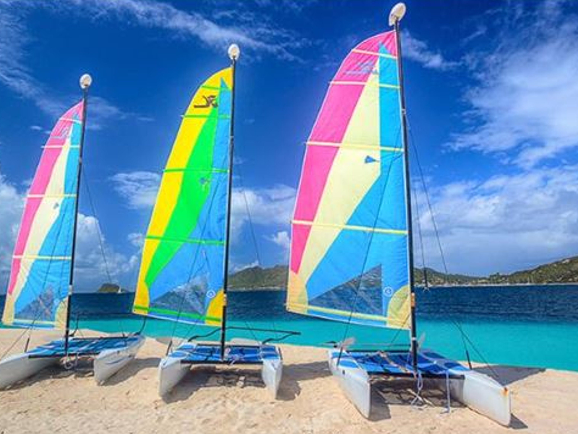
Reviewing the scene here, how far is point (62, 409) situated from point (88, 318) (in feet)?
111

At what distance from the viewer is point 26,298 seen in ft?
32.4

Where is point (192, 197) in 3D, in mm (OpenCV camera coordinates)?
(-2434, -500, 9271)

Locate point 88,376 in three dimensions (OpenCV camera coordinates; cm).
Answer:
(-483, 382, 880)

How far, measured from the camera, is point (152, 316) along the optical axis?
30.8 ft

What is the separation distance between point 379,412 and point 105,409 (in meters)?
5.03

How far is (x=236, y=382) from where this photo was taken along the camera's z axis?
8.11 metres

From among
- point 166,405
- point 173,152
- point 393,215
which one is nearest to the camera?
point 166,405

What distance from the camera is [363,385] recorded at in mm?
6373

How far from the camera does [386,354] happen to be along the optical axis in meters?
8.61

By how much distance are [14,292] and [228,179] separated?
6.72 metres

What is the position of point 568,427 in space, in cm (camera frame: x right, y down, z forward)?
(466, 350, 629)

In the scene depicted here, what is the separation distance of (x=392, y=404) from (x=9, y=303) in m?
10.1

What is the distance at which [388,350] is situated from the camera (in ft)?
33.1

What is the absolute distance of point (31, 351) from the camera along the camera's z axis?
8.83 m

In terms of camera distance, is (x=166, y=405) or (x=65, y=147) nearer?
(x=166, y=405)

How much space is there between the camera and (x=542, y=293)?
2613 inches

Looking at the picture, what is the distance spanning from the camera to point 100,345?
9.98 metres

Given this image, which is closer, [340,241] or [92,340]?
[340,241]

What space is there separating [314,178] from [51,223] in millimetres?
7260

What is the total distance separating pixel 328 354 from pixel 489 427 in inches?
172

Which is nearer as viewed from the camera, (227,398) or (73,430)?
(73,430)

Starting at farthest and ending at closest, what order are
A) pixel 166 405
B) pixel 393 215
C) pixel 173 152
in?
1. pixel 173 152
2. pixel 393 215
3. pixel 166 405
